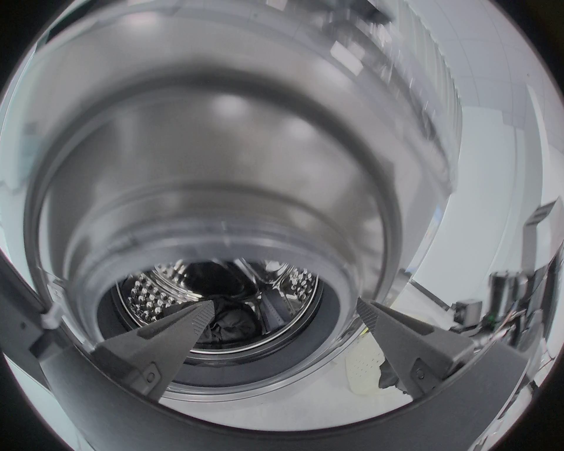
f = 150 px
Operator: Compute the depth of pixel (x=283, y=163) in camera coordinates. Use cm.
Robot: approx. 8 centimeters
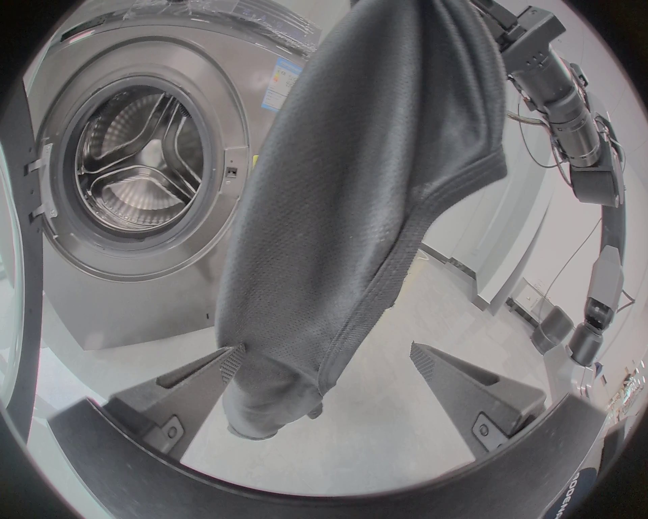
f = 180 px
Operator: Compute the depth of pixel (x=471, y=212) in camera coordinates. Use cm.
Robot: approx. 170 centimeters
